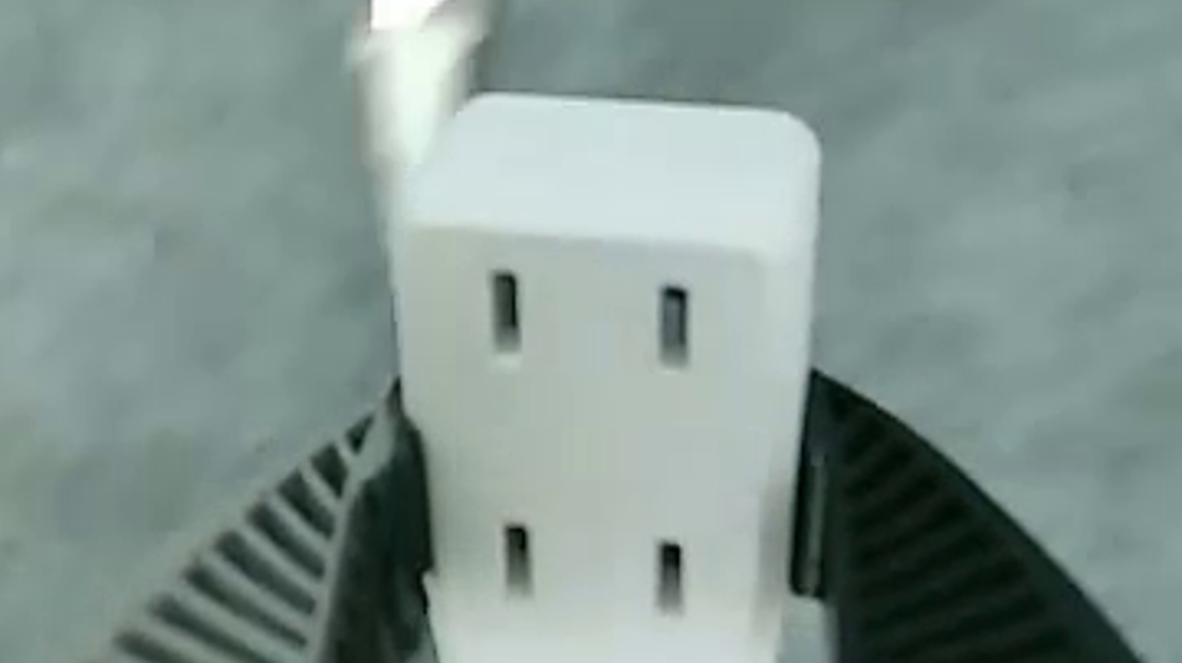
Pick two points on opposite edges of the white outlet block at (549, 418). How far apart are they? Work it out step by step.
Real size ~ 3.0 cm
Endpoints: (409, 411), (799, 432)
Apparent size = sqrt((799 - 409)**2 + (432 - 411)**2) = 391 px
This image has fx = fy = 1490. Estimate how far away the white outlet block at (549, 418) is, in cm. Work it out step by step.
Distance = focal length * real size / apparent size = 1490 * 3.0 / 391 = 11.4 cm
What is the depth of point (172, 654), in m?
0.090
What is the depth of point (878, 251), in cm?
20.2
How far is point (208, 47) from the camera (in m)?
0.189
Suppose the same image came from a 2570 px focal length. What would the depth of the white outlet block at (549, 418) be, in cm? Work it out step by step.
Distance = focal length * real size / apparent size = 2570 * 3.0 / 391 = 19.7 cm
